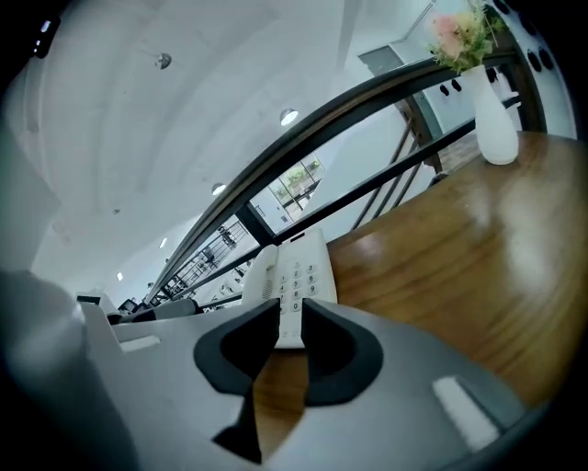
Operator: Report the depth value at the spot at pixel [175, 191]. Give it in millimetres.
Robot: roughly 3775 mm
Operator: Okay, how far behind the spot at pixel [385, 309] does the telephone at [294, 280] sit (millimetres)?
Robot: roughly 107 mm
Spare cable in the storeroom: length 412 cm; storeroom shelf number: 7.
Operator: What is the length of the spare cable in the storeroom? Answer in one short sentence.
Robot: The spare cable in the storeroom is 412 cm long.
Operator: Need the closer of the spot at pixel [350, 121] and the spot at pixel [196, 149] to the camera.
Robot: the spot at pixel [350, 121]
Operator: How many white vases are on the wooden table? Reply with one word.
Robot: One
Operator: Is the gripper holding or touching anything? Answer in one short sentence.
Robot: The gripper's fingers are at the near end of the white telephone, but it's not clear whether they are touching it.
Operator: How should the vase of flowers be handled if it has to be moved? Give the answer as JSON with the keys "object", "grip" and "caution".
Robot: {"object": "vase of flowers", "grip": "hold the body of the vase gently but firmly", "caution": "keep it upright and avoid knocking the flowers"}
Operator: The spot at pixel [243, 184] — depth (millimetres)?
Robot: roughly 493 mm
